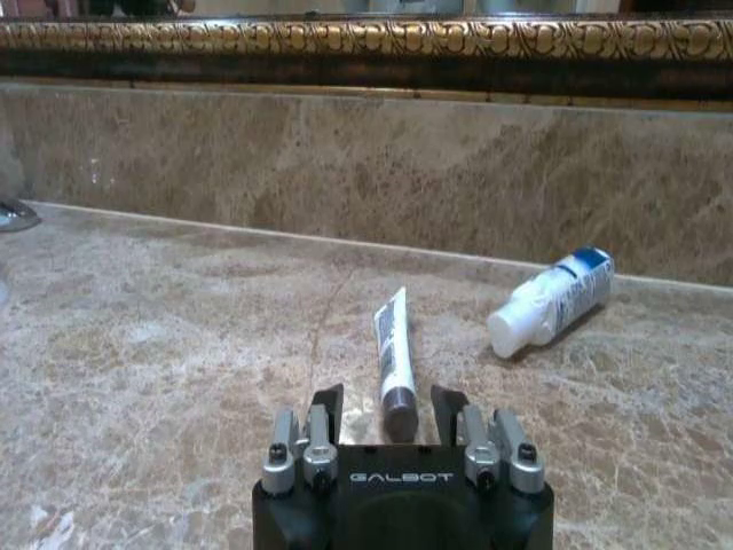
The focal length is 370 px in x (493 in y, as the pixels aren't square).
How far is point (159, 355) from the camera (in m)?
0.281
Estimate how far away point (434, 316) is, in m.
0.321
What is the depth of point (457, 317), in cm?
31.9
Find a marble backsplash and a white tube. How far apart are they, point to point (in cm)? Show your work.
Marble backsplash: pixel (343, 149), depth ≈ 40.6 cm
White tube: pixel (394, 350), depth ≈ 25.4 cm
Offset across the image ≈ 15.0 cm
Depth offset = 40.6 - 25.4 = 15.2 cm
Straight-line distance = √(offset across the image² + depth offset²) = √(15.0² + 15.2²) = 21.4 cm
